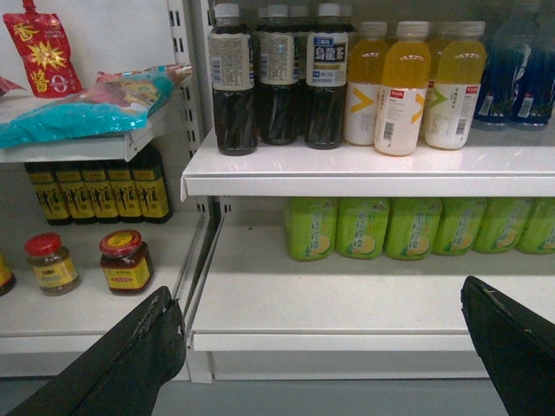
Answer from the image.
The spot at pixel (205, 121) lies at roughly 84.0 centimetres from the camera.
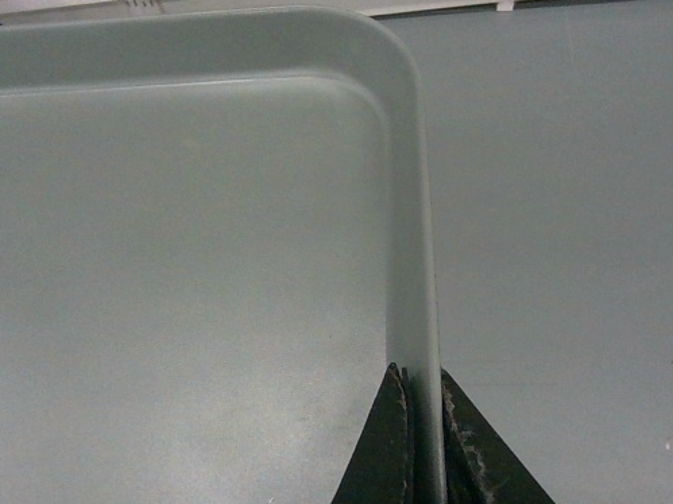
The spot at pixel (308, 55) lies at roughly 13.9 centimetres from the camera.
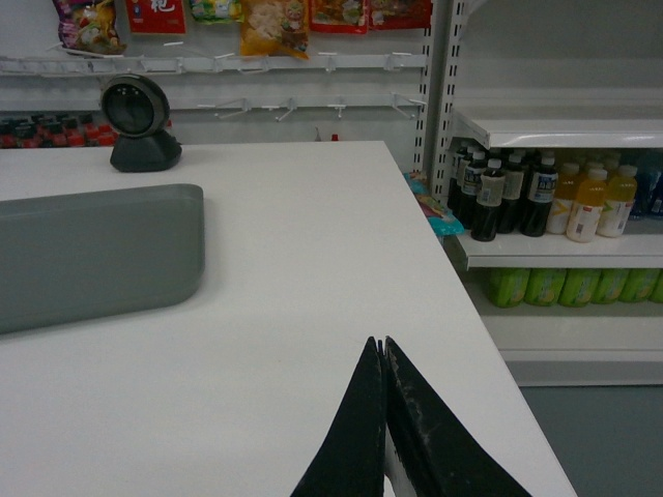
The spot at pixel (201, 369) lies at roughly 28.2 centimetres from the camera.
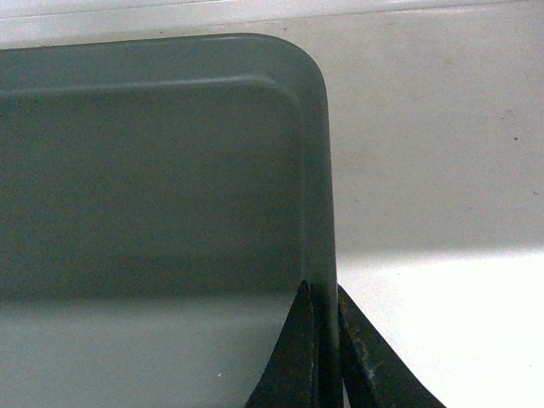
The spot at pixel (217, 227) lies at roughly 11.8 centimetres from the camera.
